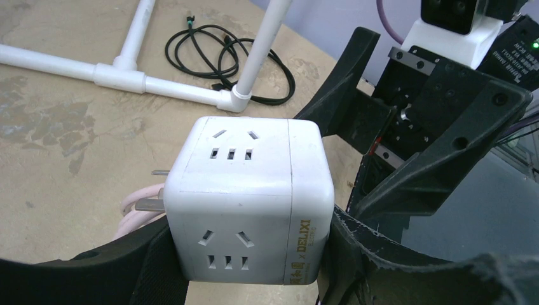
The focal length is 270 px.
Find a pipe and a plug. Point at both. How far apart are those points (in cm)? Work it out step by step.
Pipe: pixel (124, 63), depth ≈ 41.6 cm
Plug: pixel (248, 194), depth ≈ 8.8 cm
Offset in the image plane ≈ 27.0 cm
Depth offset = 41.6 - 8.8 = 32.8 cm
Straight-line distance = √(offset in the image plane² + depth offset²) = √(27.0² + 32.8²) = 42.5 cm
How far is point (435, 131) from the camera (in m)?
0.20
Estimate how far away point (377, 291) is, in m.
0.06
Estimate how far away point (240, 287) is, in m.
0.35
